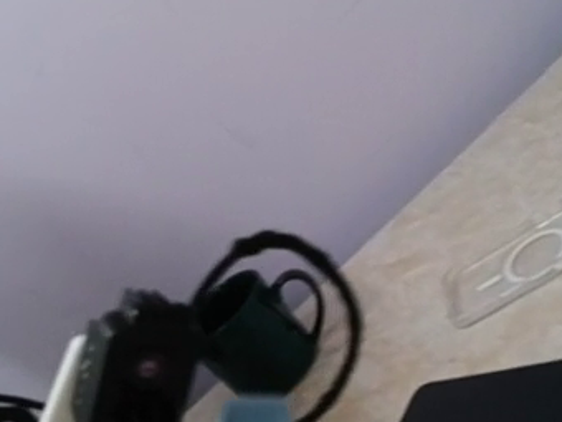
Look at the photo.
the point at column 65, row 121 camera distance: 77 cm
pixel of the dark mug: column 258, row 333
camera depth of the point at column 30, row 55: 75 cm
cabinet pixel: cabinet not visible
